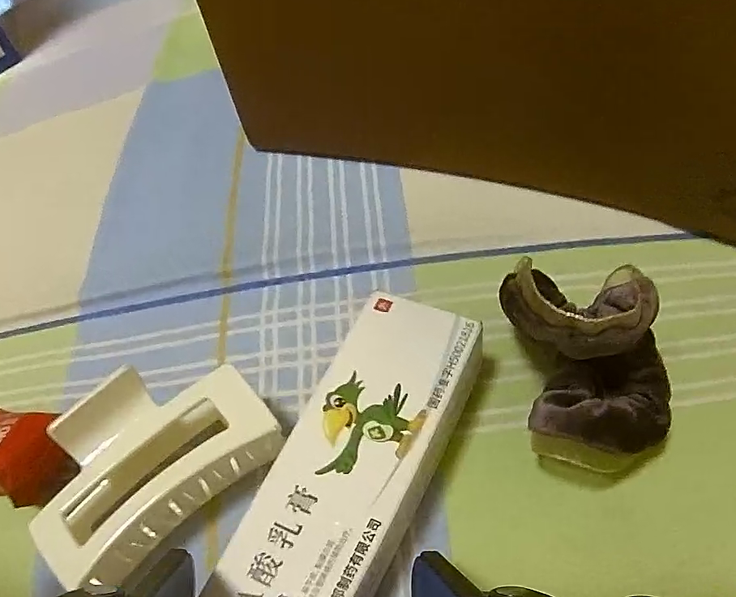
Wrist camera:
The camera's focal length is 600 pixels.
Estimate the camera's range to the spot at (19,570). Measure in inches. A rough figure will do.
8 in
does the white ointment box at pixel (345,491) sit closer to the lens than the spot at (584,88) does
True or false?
True
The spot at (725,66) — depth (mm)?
181 mm
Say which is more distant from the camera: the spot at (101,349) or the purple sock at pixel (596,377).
The spot at (101,349)
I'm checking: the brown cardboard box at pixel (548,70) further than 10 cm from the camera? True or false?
True
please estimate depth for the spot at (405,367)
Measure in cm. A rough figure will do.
19 cm
